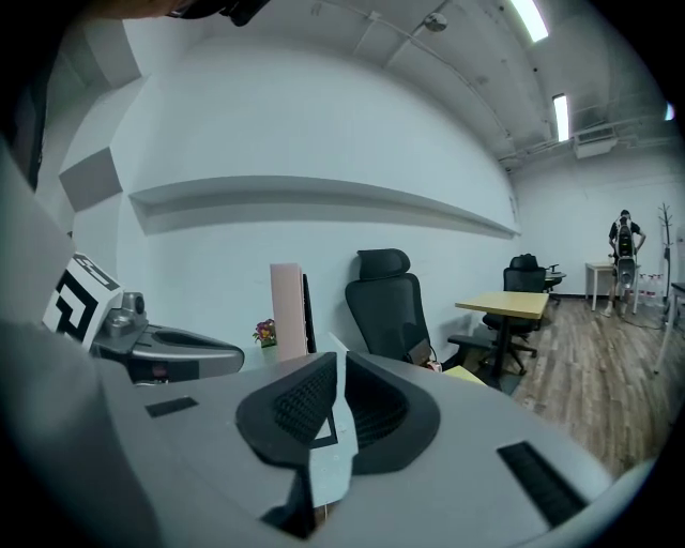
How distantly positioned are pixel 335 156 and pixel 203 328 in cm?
103.3

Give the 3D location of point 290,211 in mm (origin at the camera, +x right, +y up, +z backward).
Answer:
(-259, 312, -765)

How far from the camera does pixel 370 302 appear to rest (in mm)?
826

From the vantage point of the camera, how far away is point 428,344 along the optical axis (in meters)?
0.834

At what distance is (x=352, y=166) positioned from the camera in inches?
28.68

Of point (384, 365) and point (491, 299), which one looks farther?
point (491, 299)

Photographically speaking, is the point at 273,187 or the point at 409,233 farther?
the point at 409,233

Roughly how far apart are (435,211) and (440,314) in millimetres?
886

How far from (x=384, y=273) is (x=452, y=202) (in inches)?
34.88

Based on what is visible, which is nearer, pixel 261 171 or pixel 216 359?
pixel 216 359

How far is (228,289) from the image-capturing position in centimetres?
65.1

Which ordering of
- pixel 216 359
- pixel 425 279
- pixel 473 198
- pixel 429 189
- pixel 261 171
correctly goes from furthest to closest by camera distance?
pixel 473 198, pixel 425 279, pixel 429 189, pixel 261 171, pixel 216 359

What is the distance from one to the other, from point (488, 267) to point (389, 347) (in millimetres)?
2023

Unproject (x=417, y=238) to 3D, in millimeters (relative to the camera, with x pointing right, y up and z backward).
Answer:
(566, 262, -1126)

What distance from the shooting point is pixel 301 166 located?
0.628 m

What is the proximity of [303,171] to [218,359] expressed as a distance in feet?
2.428

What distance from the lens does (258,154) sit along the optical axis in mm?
554

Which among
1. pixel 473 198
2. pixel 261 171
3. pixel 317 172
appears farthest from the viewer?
pixel 473 198

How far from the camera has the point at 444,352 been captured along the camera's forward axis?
1306mm

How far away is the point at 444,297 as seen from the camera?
1.270 metres

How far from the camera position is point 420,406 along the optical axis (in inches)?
2.05

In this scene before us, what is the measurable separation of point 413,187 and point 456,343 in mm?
952

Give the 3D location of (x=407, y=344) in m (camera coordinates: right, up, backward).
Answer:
(0.365, -0.398, -0.826)
